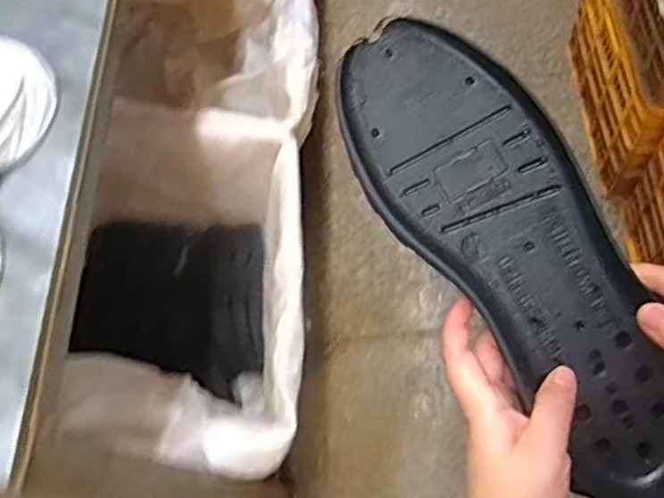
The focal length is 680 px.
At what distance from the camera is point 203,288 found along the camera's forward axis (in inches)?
51.05

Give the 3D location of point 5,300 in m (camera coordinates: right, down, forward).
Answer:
(-0.213, 0.028, 0.533)

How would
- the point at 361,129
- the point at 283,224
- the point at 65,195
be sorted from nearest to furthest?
the point at 361,129 → the point at 65,195 → the point at 283,224

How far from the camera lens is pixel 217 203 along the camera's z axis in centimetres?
122.4

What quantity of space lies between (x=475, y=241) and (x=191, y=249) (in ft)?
3.23

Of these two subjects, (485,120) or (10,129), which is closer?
(485,120)

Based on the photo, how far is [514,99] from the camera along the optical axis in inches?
15.28

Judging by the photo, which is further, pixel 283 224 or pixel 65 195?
pixel 283 224

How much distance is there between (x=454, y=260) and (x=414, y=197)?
4.3 centimetres

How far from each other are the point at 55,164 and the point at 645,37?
0.94 meters

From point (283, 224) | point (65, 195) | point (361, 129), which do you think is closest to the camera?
point (361, 129)

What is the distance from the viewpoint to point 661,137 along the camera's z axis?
112.1 cm

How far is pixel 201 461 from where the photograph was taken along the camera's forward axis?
86.7 centimetres

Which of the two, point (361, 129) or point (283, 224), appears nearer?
point (361, 129)

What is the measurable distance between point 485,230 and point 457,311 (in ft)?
0.16

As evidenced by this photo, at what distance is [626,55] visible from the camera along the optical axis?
116.4cm

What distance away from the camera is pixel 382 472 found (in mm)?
1371

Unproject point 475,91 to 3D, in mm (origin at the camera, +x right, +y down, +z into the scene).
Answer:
(86, -94, 393)

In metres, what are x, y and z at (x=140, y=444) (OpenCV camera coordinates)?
(-0.199, 0.208, 0.870)

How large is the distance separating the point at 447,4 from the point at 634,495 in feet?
4.98

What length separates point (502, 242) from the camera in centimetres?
39.9

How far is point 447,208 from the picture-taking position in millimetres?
400

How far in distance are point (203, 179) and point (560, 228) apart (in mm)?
829
